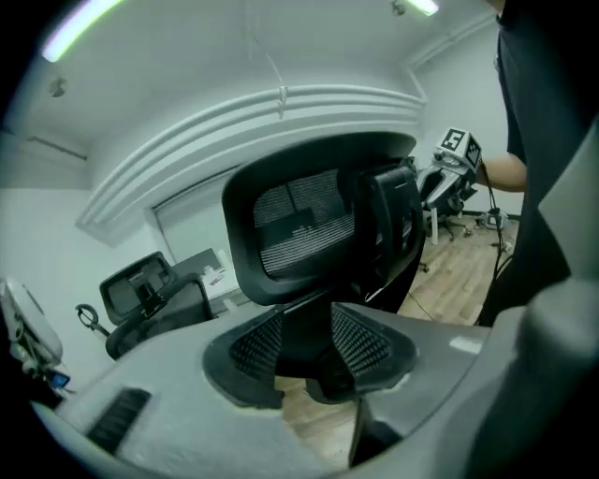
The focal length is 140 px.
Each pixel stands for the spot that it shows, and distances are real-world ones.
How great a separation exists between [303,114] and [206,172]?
1.26 meters

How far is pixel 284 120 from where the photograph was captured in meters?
1.25

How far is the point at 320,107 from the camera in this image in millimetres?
1308

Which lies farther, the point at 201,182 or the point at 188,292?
the point at 201,182

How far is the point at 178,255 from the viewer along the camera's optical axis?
144.6 centimetres

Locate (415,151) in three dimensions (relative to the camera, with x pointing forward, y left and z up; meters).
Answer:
(1.892, -2.018, 1.544)

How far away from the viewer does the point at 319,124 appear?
1.48 m

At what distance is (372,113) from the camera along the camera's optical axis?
148.0cm

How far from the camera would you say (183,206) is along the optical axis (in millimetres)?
1385

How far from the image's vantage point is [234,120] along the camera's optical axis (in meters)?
0.95

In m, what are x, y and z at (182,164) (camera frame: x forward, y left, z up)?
(1.118, 1.260, 0.767)

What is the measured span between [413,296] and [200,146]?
8.213 feet

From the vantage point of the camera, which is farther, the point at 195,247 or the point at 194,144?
the point at 195,247

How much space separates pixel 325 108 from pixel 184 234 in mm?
2270

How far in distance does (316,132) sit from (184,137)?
4.625 ft

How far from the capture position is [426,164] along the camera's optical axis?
2.01m

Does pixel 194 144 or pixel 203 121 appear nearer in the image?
pixel 203 121
